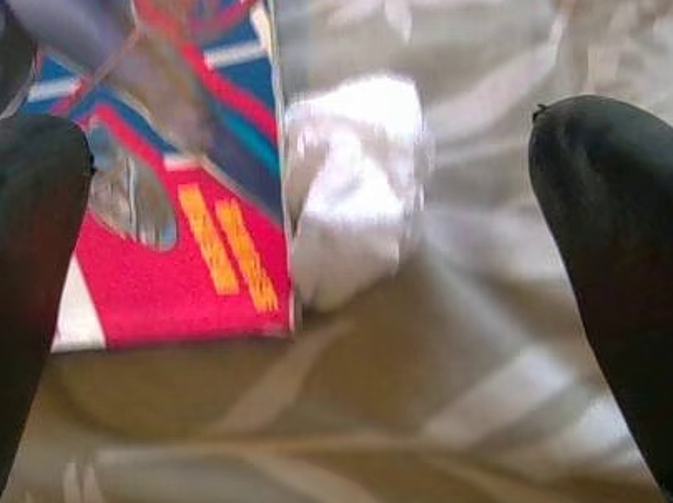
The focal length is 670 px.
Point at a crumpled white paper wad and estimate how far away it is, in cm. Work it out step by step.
Position in the image: (348, 185)
Edge pixels: (355, 80), (355, 296)
Apparent span = 296 - 80 = 216 px
Actual span ≈ 5.2 cm
Distance = focal length × actual span / apparent span = 670 × 5.2 / 216 = 16.1 cm
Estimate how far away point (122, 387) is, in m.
0.176
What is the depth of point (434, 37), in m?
0.165
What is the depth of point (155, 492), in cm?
19.2
